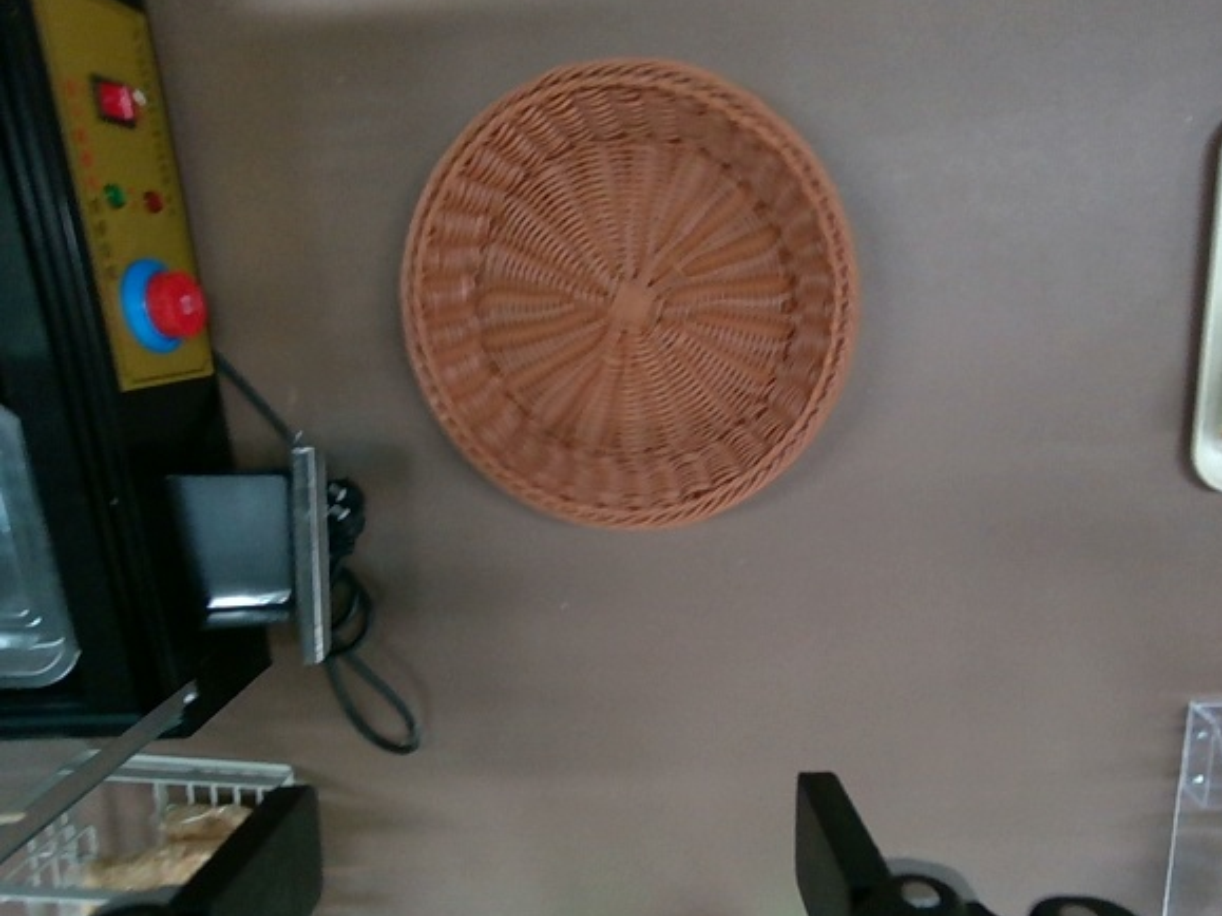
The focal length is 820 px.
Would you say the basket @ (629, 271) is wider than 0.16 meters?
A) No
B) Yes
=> B)
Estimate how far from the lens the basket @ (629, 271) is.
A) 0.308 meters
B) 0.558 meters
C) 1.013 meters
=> B)
